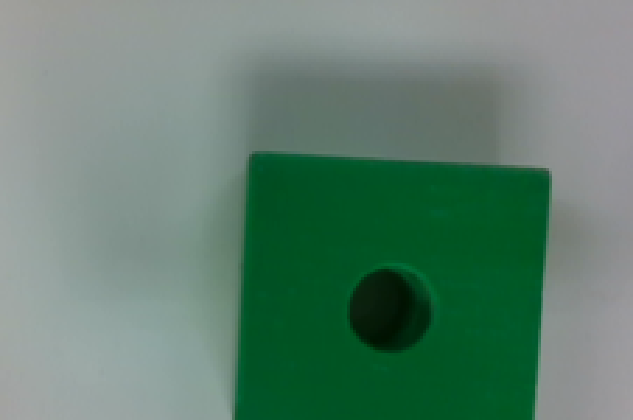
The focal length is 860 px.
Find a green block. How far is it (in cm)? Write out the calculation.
Position in the image: (393, 275)
Endpoints: (241, 300), (538, 317)
Apparent size = √((538 - 241)² + (317 - 300)²) = 297 px
Real size ≈ 5.9 cm
Distance = focal length · real size / apparent size = 860 · 5.9 / 297 = 17.1 cm
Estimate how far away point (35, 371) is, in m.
0.201
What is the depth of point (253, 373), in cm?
17.2
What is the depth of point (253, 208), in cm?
17.1
